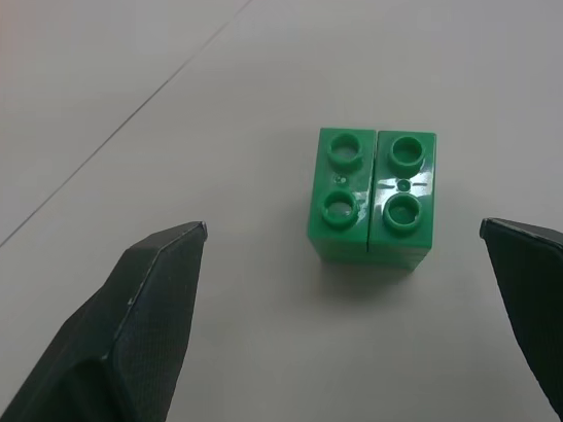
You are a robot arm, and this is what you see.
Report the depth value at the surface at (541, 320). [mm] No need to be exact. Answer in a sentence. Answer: From the viewpoint of this photo, the surface at (541, 320) is 75 mm away.
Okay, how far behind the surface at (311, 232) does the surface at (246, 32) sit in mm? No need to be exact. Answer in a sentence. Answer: The depth gap between the surface at (311, 232) and the farther surface at (246, 32) is 80 mm.
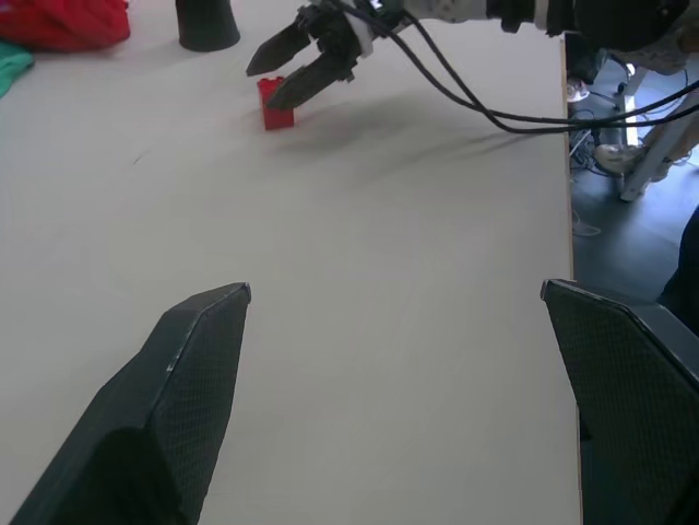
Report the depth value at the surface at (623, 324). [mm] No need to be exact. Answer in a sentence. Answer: From the viewpoint of this photo, the surface at (623, 324) is 72 mm away.
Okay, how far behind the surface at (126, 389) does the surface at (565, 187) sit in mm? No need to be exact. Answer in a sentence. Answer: The depth gap between the surface at (126, 389) and the farther surface at (565, 187) is 303 mm.
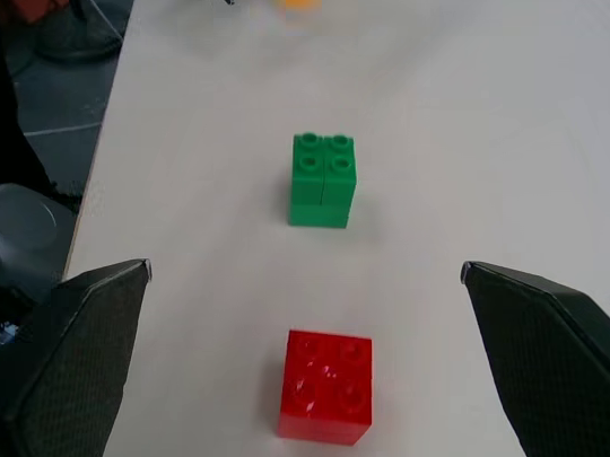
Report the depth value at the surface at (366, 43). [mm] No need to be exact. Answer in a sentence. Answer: From the viewpoint of this photo, the surface at (366, 43) is 347 mm away.
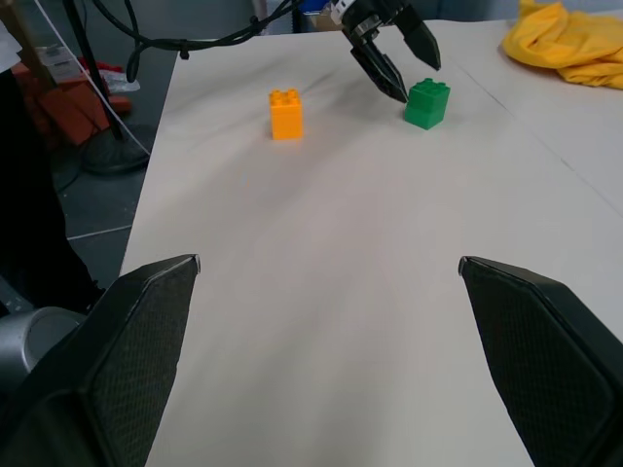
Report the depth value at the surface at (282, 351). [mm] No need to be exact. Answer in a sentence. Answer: From the viewpoint of this photo, the surface at (282, 351) is 220 mm away.
